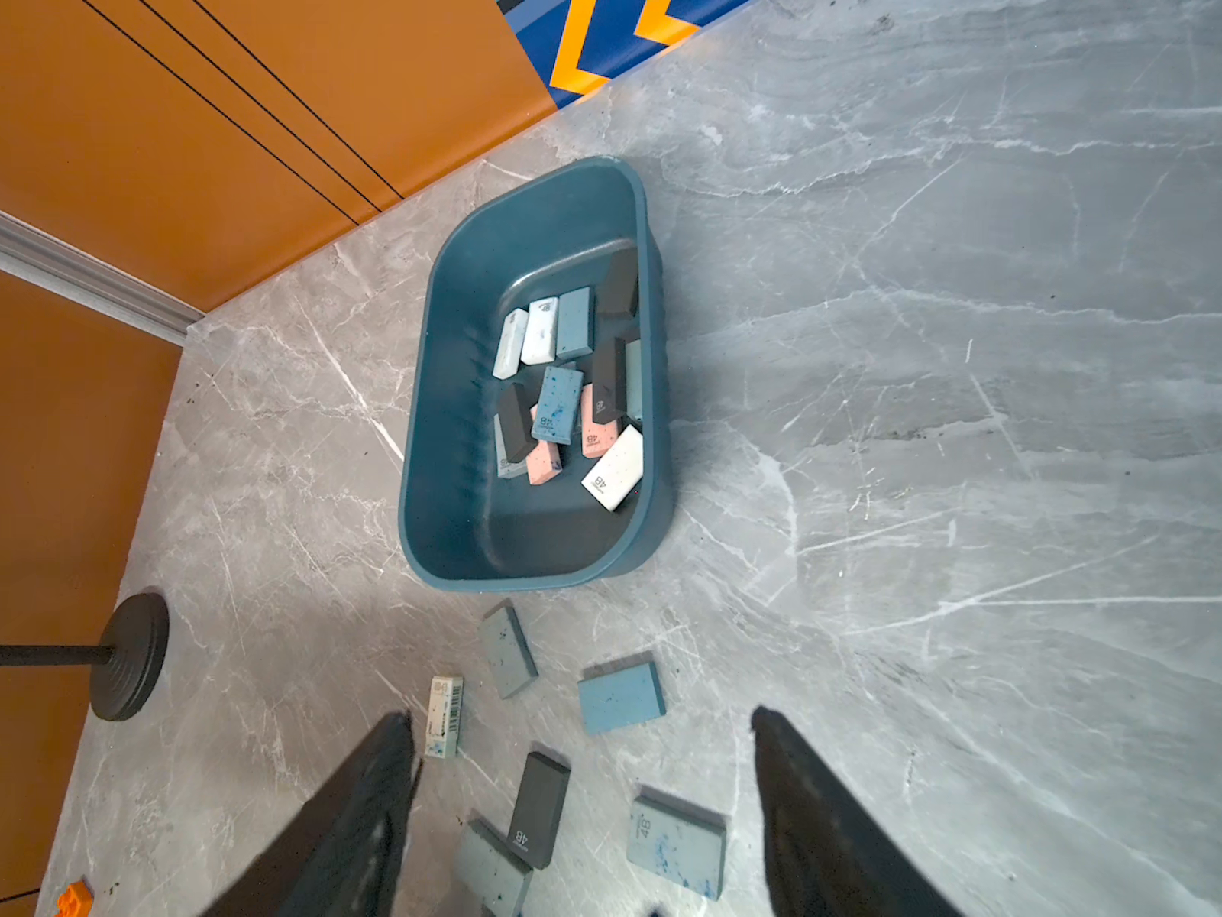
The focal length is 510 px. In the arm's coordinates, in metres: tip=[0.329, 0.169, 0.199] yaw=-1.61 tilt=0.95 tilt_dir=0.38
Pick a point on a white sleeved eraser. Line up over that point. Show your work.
White sleeved eraser: pixel (444, 714)
Going straight down, the gripper lands at: (775, 694)
Gap right in the image ≈ -0.195 m
Gap up in the image ≈ -0.017 m
Image right, in the arm's axes = (cos(yaw), sin(yaw)) = (cos(-1.61), sin(-1.61)) = (-0.039, -0.999)
Image up, in the arm's axes = (-sin(yaw), cos(yaw)) = (0.999, -0.039)
Move = gap right · image right + gap up · image up = -0.195 · (-0.039, -0.999) + (-0.017) · (0.999, -0.039) = (-0.009, 0.195) m
New position = tip + move = (0.329, 0.169) + (-0.009, 0.195) = (0.320, 0.364) m
Distance to move = √((-0.009)² + 0.195²) = 0.195 m
Lined up before moving (within 0.02 m)? 0.195 ≥ 0.02, so no
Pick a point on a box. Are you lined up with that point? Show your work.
Box: pixel (515, 536)
Going straight down, the gripper lands at: (775, 694)
Gap right in the image ≈ -0.153 m
Gap up in the image ≈ 0.085 m
Image right, in the arm's axes = (cos(yaw), sin(yaw)) = (cos(-1.61), sin(-1.61)) = (-0.039, -0.999)
Image up, in the arm's axes = (-sin(yaw), cos(yaw)) = (0.999, -0.039)
Move = gap right · image right + gap up · image up = -0.153 · (-0.039, -0.999) + 0.085 · (0.999, -0.039) = (0.091, 0.150) m
New position = tip + move = (0.329, 0.169) + (0.091, 0.150) = (0.420, 0.319) m
Distance to move = √(0.091² + 0.150²) = 0.175 m
Lined up (within 0.02 m)? 0.175 ≥ 0.02, so no
